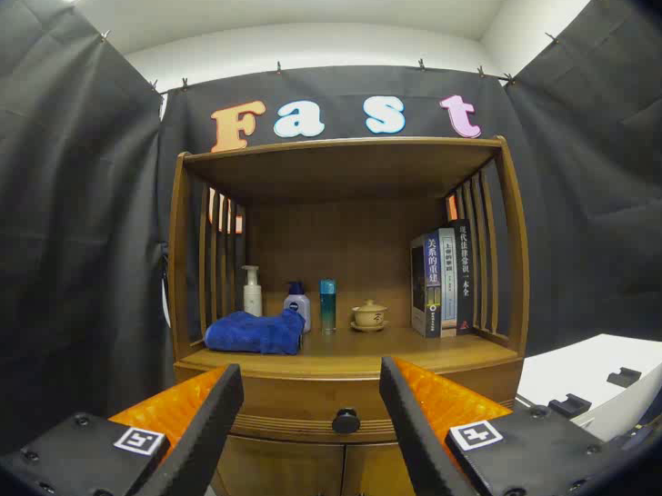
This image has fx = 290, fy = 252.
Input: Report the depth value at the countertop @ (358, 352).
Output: 52.6 cm.
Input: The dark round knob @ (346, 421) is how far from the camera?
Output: I'd estimate 34.4 cm.
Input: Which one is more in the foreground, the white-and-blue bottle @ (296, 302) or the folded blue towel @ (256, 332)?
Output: The folded blue towel is closer.
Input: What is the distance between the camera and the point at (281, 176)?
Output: Looks like 56.9 cm.
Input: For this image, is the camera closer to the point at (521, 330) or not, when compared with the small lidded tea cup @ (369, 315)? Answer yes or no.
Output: yes
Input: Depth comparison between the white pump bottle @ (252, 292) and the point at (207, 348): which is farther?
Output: The more distant is the white pump bottle @ (252, 292).
